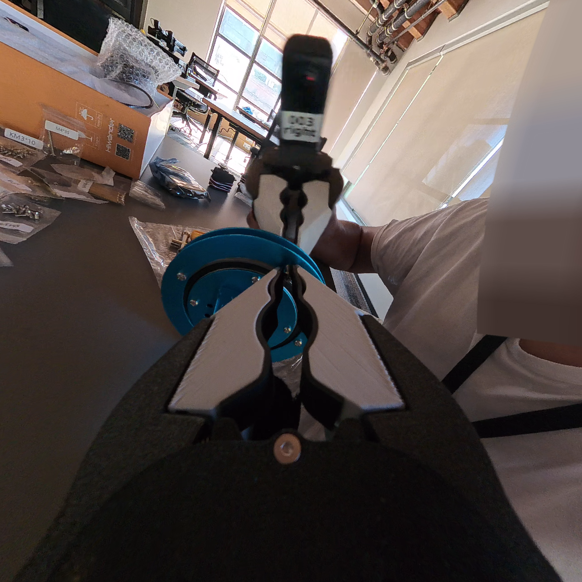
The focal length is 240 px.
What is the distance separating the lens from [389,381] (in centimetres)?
7.0

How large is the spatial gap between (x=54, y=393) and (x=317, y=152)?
0.934ft

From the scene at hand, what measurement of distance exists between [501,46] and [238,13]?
4655 millimetres

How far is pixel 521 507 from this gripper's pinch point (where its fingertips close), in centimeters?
25.6

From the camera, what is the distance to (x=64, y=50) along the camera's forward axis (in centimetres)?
44.7

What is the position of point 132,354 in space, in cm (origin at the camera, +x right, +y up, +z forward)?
(-11.4, -4.6, 17.5)

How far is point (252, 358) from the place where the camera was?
7.7 centimetres

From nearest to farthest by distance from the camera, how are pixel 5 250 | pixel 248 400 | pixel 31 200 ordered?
pixel 248 400 → pixel 5 250 → pixel 31 200

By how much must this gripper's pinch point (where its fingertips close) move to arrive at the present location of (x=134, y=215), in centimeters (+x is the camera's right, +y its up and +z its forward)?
(-19.1, 7.8, 14.5)

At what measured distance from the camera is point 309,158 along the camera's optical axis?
243mm

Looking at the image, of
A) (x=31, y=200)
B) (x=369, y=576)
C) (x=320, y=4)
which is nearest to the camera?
(x=369, y=576)

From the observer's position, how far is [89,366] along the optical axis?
0.16 m

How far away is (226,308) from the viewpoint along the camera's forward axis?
0.10m

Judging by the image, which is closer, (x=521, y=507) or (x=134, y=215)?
(x=521, y=507)

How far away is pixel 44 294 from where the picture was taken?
0.17 m

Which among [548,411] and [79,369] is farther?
[548,411]

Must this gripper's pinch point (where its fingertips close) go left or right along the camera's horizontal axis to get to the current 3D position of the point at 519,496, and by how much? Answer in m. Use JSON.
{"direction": "right", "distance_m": 0.179}

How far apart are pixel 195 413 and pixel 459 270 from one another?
0.33 m

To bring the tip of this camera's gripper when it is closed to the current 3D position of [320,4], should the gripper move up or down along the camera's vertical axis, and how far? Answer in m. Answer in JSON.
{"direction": "up", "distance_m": 4.921}

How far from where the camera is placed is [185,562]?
3.8cm

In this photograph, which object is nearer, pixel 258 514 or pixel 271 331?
pixel 258 514

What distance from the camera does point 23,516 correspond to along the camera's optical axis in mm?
103

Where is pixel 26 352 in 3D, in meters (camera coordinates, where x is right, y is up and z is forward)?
(-0.157, -0.037, 0.145)

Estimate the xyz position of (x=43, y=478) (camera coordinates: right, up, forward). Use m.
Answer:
(-0.115, -0.087, 0.113)

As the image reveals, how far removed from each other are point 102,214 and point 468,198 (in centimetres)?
279.1

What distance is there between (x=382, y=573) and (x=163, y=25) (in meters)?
6.98

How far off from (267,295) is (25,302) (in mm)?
177
